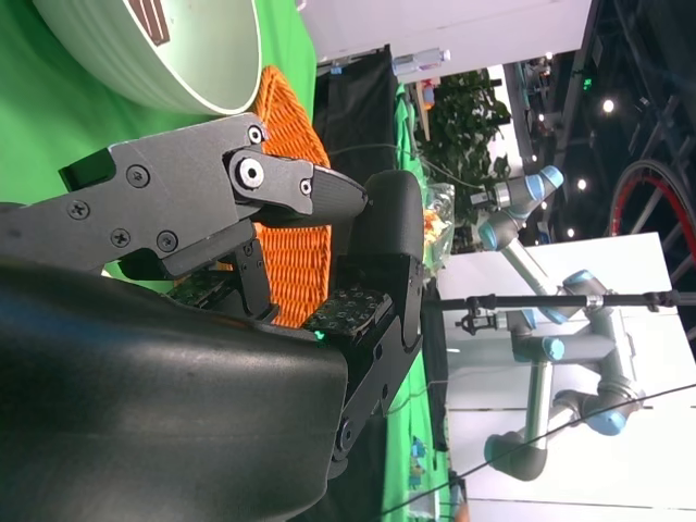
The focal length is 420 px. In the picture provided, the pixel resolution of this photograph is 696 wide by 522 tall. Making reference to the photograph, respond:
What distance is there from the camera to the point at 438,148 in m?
4.661

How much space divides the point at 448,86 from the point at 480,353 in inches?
148.62

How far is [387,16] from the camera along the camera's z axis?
2.480m

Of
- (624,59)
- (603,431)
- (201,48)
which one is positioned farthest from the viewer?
(624,59)

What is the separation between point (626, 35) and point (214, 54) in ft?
17.634

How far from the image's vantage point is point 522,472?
4.273 ft

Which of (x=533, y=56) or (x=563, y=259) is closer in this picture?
(x=563, y=259)

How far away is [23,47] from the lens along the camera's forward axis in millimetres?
261

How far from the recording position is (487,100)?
4.549m

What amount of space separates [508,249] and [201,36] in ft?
4.838

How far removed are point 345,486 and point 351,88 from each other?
1.056m

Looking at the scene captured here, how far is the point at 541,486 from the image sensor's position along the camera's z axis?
1.682 metres

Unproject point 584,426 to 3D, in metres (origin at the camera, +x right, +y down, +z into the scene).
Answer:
(0.921, 0.661, 1.662)

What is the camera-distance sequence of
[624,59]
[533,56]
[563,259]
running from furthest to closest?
[624,59], [533,56], [563,259]

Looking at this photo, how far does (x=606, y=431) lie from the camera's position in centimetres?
145.9

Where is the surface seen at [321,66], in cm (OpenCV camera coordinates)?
(-9.8, -61.5, 134.0)

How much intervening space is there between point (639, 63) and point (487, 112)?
60.31 inches

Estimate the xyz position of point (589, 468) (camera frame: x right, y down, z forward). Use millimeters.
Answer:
(942, 825, 1659)

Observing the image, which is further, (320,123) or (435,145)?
(435,145)

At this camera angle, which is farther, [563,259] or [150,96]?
[563,259]

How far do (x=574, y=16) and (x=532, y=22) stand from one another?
23.2cm

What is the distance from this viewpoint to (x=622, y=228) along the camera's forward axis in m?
5.161

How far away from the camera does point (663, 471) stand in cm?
158.6
